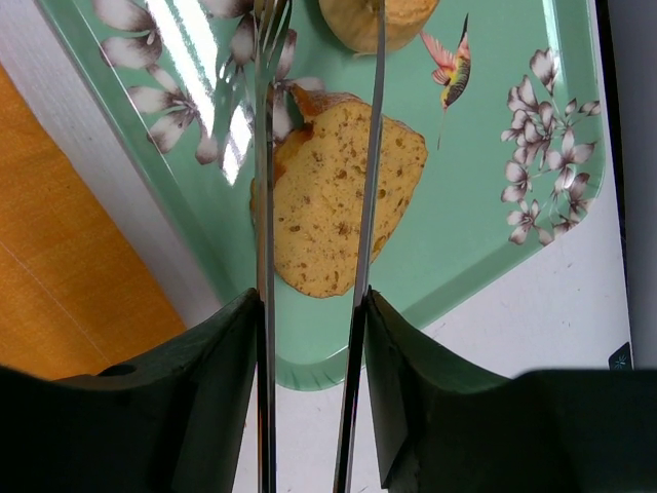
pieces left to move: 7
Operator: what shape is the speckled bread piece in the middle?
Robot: It's an irregular, rounded oval.
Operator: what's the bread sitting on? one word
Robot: Tray
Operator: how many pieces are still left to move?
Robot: 7 pieces
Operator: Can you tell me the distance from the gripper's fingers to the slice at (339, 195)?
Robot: 9.0 centimetres.
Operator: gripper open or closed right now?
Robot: Open
